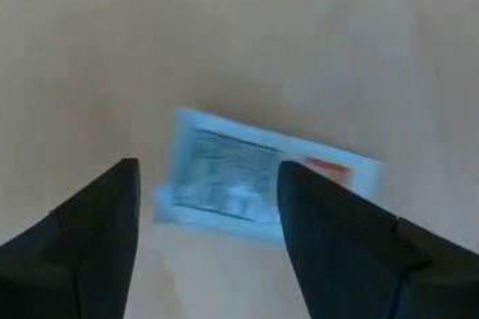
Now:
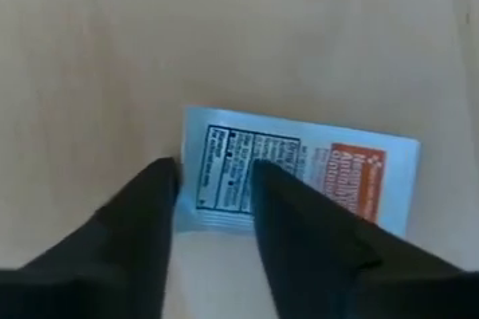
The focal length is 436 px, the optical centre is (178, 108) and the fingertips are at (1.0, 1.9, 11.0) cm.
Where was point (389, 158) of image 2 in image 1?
[355, 175]
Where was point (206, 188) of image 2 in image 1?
[189, 187]
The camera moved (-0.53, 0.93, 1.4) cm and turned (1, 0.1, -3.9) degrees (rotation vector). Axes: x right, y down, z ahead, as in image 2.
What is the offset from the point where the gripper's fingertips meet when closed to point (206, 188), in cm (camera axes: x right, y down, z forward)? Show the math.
In image 1: (189, 187)
Lens distortion: small
Without the rotation = (189, 187) rotated by (-1, -0.1, 3.9) degrees = (183, 195)
Disparity in x = 183 - 206 = -23 px
Pixels from centre = 183 - 178 = 5 px
Depth = (focal length · move right - pixels from centre · move ahead) / disparity = (436 · (-0.53) - 5 · 1.4) / (-23) = (-231.08 - 7) / (-23) = -238.08 / (-23) = 10.4 cm
Right of the camera = (x - centre x) · depth / focal length = (206 - 178) · 10.4 / 436 = 0.7 cm
Down from the camera = (y - centre y) · depth / focal length = (188 - 108) · 10.4 / 436 = 1.9 cm
From the fingertips = (right, down, depth) - fingertips = (0.7, 1.9, 10.4) - (1.0, 1.9, 11.0) = (-0.3, 0.0, -0.6) cm
Would the fingertips close on that exact spot? yes
